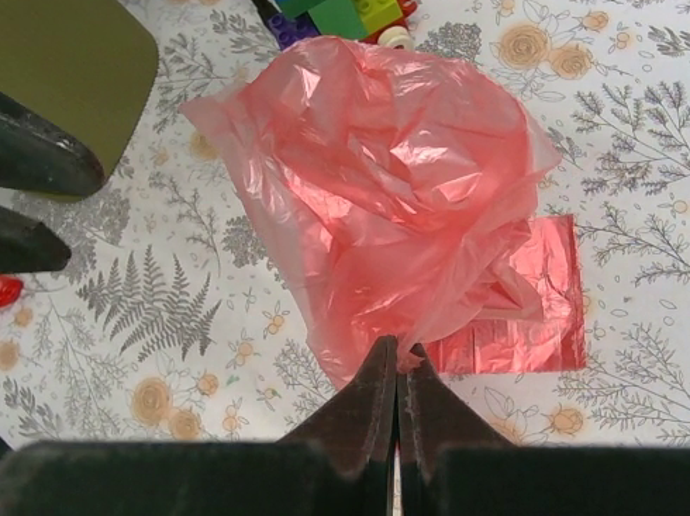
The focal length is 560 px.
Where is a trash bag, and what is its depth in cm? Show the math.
Pixel: (385, 166)
Edge pixels: (271, 260), (533, 120)
Size in pixels = sqrt((533 - 271)^2 + (260 - 120)^2) = 297 px
True size: about 7.9 cm
Depth = focal length * true size / size in pixels = 560 * 7.9 / 297 = 14.9 cm
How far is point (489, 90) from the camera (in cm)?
14.9
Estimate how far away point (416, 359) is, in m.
0.126
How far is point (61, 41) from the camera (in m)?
0.439
